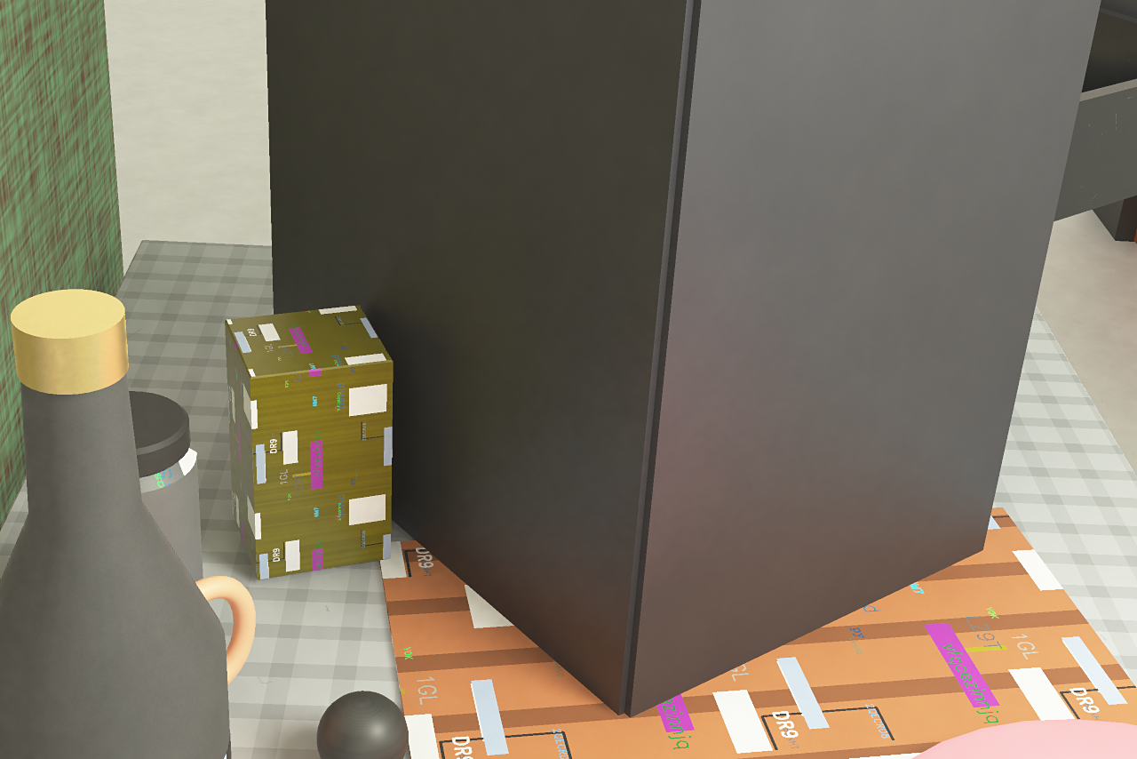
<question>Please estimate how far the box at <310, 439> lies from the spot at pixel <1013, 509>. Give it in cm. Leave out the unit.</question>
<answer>40.8</answer>
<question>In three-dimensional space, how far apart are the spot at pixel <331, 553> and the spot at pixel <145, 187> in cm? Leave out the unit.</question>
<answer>224.6</answer>
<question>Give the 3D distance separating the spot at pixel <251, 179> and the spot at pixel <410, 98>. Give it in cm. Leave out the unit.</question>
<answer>231.7</answer>
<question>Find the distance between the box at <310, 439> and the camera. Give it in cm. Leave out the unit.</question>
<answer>83.2</answer>
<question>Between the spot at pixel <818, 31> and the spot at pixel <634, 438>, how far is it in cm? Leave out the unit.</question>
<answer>18.4</answer>
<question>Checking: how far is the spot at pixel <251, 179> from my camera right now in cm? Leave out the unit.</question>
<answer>304.5</answer>
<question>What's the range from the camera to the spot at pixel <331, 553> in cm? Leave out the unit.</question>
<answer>86.9</answer>
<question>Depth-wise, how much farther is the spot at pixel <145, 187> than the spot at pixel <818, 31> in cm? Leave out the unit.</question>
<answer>231.5</answer>
